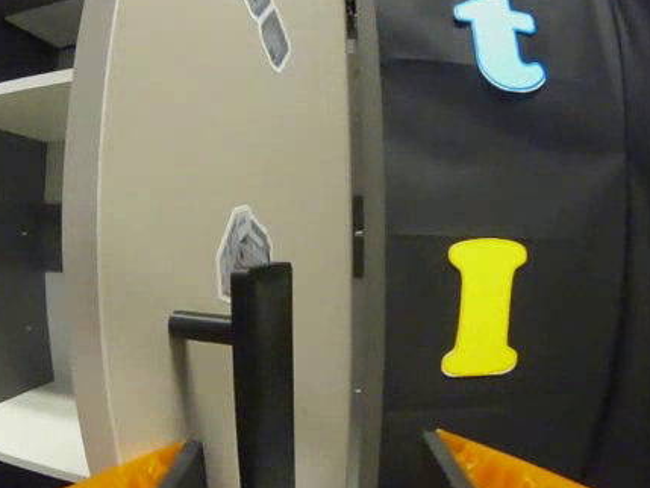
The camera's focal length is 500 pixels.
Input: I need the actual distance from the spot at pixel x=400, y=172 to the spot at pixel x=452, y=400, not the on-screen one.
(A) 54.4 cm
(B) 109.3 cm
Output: (A) 54.4 cm
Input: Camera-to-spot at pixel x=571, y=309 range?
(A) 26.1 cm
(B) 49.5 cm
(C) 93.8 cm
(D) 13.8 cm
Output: (C) 93.8 cm
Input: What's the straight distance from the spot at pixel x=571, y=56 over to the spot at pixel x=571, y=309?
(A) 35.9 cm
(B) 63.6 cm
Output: (B) 63.6 cm
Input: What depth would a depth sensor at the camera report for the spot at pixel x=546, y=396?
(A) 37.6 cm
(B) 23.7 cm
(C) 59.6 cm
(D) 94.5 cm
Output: (D) 94.5 cm
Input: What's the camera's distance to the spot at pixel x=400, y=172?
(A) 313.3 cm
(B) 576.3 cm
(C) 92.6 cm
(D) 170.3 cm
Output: (C) 92.6 cm
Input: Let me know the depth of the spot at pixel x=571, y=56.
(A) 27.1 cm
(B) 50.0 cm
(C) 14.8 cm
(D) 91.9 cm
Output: (D) 91.9 cm
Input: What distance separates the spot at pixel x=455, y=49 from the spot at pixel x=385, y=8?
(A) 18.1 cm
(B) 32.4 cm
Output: (A) 18.1 cm
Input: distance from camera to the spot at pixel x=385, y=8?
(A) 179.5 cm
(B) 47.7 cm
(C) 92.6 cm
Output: (C) 92.6 cm
